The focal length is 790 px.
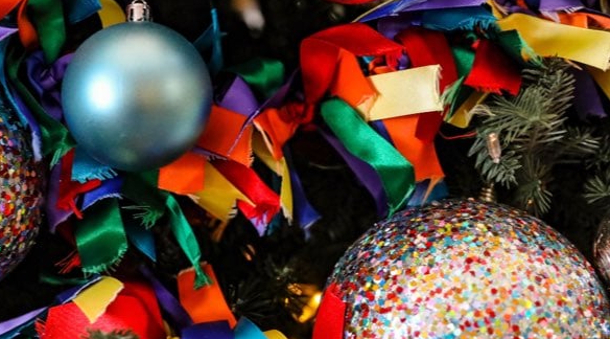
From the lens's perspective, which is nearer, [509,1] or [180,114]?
[180,114]

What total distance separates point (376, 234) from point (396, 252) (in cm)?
4

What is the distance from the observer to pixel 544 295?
0.59 meters

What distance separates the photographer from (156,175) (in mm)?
627

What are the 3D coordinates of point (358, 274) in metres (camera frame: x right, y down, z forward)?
(0.04, 0.08, 0.63)

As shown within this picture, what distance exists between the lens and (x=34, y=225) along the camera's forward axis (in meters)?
0.61

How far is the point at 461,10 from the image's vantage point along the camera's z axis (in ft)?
2.19

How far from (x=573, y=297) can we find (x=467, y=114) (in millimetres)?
178

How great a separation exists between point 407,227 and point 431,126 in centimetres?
10

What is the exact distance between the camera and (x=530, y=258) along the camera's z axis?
0.61 metres

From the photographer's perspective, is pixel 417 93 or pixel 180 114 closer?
pixel 180 114

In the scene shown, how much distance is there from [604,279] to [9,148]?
503 mm

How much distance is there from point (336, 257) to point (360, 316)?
0.17 metres

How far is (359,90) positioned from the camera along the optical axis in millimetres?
672

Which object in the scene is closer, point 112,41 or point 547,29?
point 112,41

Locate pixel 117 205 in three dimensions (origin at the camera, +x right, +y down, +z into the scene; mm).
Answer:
(-153, 30, 636)

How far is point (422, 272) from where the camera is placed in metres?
0.60

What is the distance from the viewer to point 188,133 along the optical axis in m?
0.57

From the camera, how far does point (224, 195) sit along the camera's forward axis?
0.65 meters

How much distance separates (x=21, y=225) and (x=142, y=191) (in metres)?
0.10

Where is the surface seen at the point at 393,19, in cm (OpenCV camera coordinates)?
(8, -13, 69)
